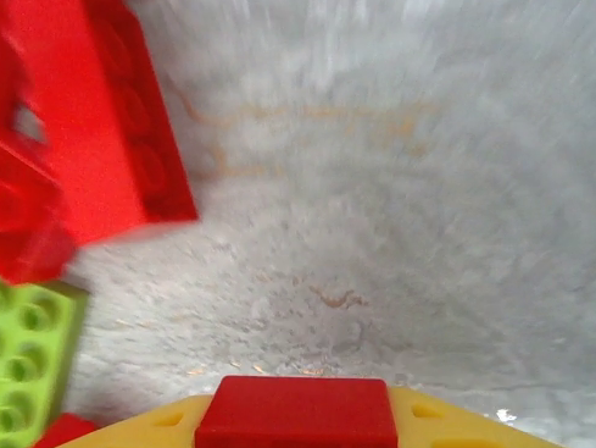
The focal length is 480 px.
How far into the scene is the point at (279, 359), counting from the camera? About 0.134 metres.
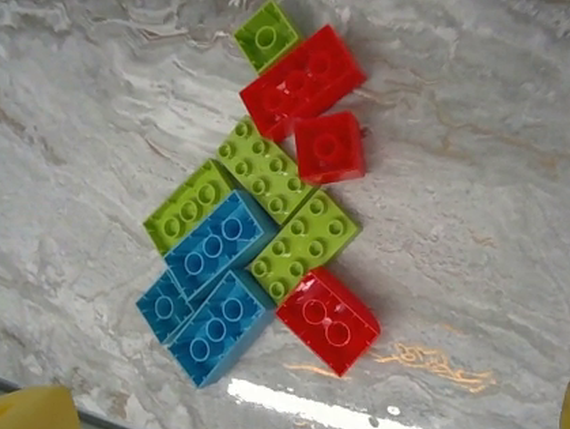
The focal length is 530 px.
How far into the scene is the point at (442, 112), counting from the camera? About 0.272 metres.
